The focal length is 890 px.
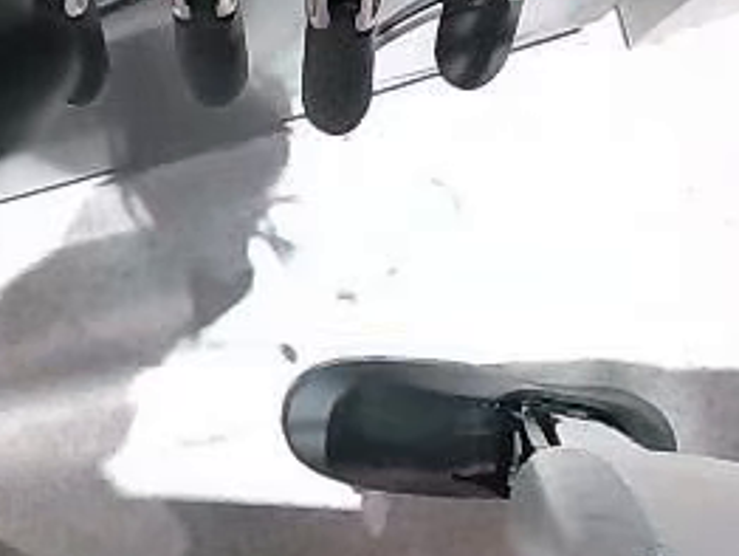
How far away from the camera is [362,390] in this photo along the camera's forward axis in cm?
53.7

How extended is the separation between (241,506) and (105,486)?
0.287 ft

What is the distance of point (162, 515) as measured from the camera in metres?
0.543

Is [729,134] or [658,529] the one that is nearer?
[658,529]

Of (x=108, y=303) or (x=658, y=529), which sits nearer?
(x=658, y=529)

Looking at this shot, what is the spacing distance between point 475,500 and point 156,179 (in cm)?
27.9

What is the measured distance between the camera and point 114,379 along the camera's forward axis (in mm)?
544

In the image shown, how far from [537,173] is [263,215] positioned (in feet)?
0.538

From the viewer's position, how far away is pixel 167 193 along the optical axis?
1.803 ft

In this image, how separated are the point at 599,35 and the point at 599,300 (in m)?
0.155

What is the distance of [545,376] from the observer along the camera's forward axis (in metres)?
0.557

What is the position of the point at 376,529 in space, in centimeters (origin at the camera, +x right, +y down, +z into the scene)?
(0.4, 15.4, 54.6)

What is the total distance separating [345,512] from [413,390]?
3.46 inches

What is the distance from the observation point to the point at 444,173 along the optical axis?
552 mm

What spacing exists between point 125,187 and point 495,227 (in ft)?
0.751

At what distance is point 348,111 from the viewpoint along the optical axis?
0.621 feet

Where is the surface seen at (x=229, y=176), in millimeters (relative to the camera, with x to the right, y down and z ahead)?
(-87, -63, 550)

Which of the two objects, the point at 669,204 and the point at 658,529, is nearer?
the point at 658,529

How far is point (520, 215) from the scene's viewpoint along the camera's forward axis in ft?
1.813

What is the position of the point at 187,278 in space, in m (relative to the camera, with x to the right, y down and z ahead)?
(-0.114, 0.000, 0.546)

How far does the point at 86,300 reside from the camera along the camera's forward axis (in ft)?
1.788
